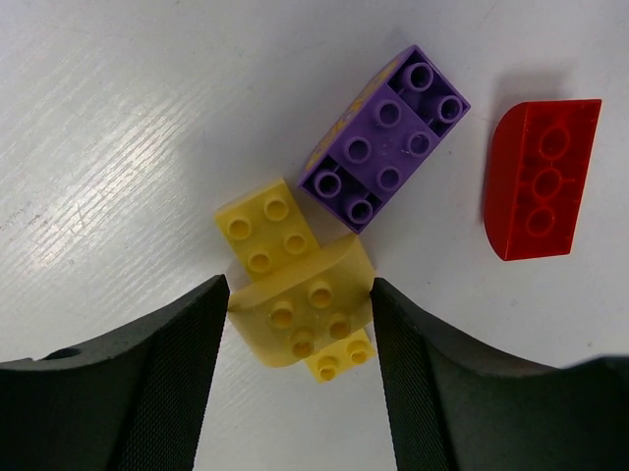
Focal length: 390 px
the yellow lego at [267, 233] width, estimated (inches)	1.1
the red lego at [543, 142] est. width (inches)	1.4
the red lego at [543, 142] end-to-end length (inches)	2.4
estimated 3D distance, the red lego at [543, 142] to the purple lego at [409, 107] (inches)	2.2
